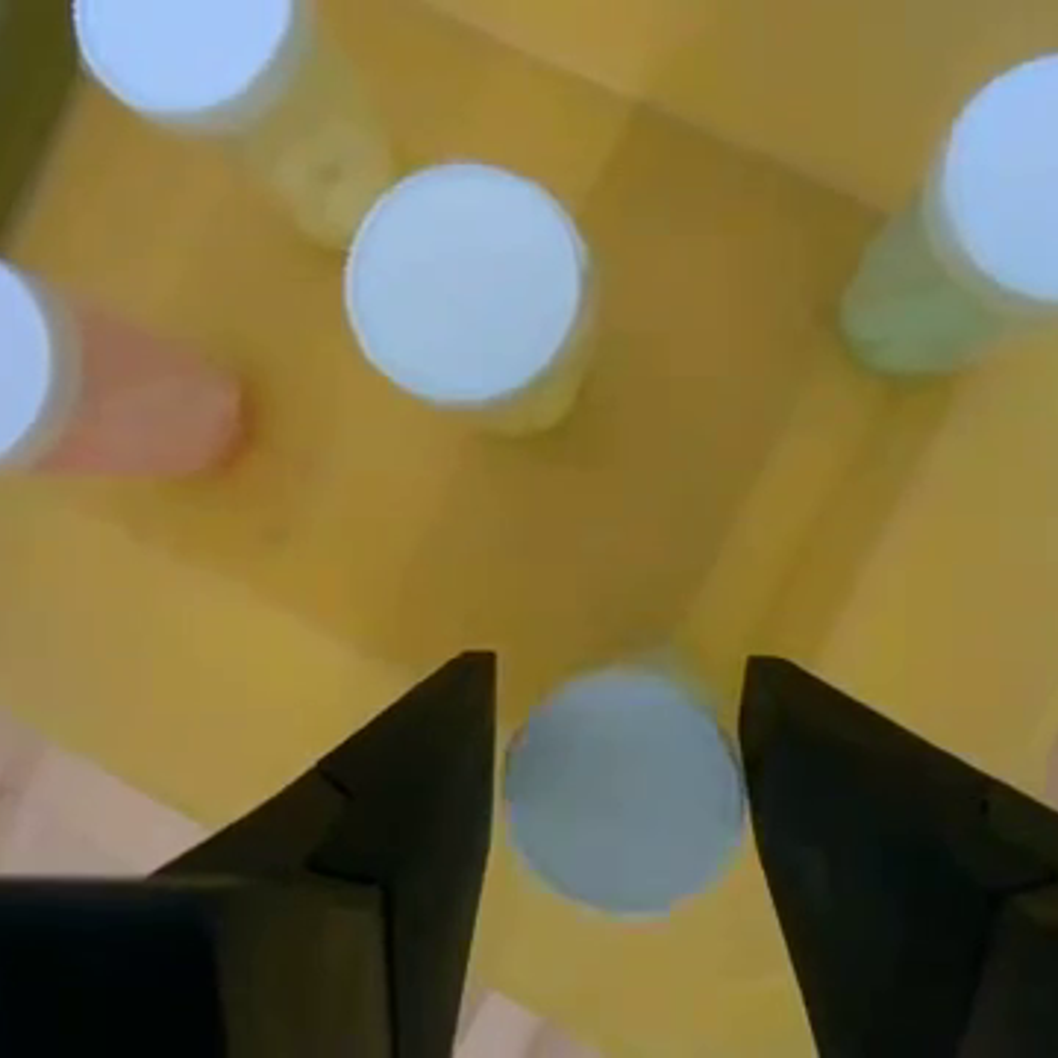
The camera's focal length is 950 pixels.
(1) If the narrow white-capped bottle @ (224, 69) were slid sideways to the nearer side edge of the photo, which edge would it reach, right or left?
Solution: left
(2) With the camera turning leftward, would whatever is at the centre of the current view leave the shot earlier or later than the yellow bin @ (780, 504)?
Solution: later
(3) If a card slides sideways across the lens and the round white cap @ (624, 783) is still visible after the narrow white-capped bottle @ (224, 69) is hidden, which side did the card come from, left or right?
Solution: left
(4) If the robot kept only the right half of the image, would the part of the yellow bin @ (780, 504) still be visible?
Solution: yes
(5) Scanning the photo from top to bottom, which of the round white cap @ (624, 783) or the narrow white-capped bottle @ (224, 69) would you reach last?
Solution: the round white cap
